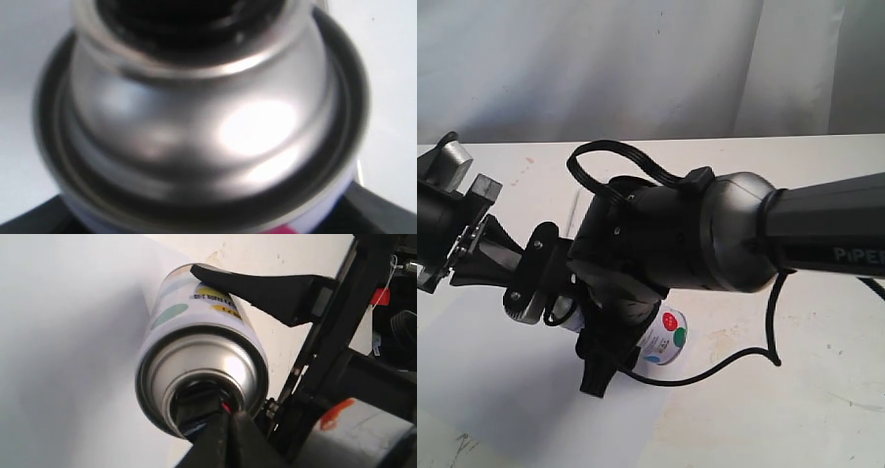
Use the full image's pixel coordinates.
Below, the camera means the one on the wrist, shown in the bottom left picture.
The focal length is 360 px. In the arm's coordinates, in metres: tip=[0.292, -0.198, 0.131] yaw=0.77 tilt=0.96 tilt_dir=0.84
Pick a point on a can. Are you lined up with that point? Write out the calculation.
Can: pixel (204, 356)
Going straight down, the gripper lands at: (14, 369)
Offset right in the image ≈ 0.015 m
Offset up in the image ≈ 0.026 m
Image right, in the arm's axes = (cos(yaw), sin(yaw)) = (cos(0.77), sin(0.77)) = (0.718, 0.696)
Image up, in the arm's axes = (-sin(yaw), cos(yaw)) = (-0.696, 0.718)
Move = offset right × image right + offset up × image up = 0.015 × (0.718, 0.696) + 0.026 × (-0.696, 0.718) = (-0.007, 0.029) m
Goal = tip + move = (0.292, -0.198) + (-0.007, 0.029) = (0.285, -0.169) m
Length of the move = √((-0.007)² + 0.029²) = 0.030 m
Lined up (within 0.02 m)? 0.030 ≥ 0.02, so no
